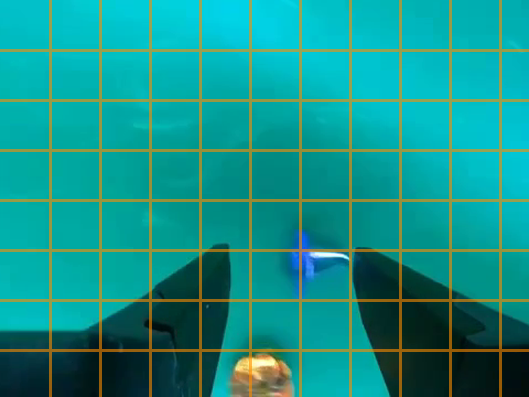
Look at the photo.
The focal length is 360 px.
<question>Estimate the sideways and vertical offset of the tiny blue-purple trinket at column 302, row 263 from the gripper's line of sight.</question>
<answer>Right by 0.004 m and down by 0.011 m</answer>
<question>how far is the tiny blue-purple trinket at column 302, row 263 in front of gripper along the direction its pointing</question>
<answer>About 0.017 m</answer>
